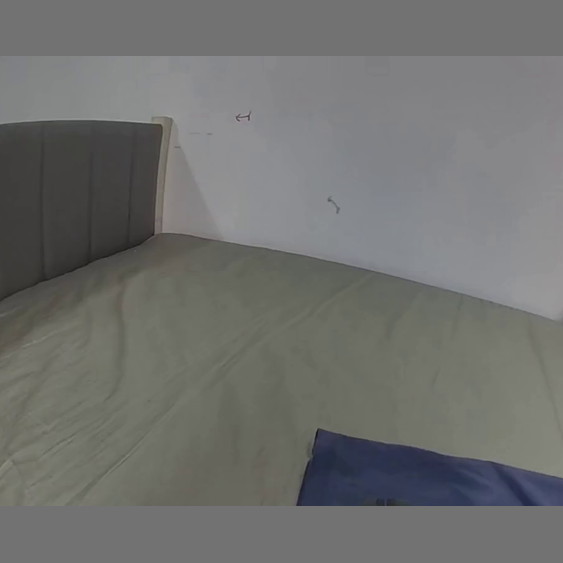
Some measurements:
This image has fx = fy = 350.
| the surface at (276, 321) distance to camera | 62.6 cm |
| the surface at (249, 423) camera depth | 37.5 cm |
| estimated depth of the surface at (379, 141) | 94.8 cm |
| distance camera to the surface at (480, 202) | 89.4 cm |
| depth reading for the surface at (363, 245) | 104.4 cm |
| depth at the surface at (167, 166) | 117.3 cm |
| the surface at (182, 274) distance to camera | 81.4 cm |
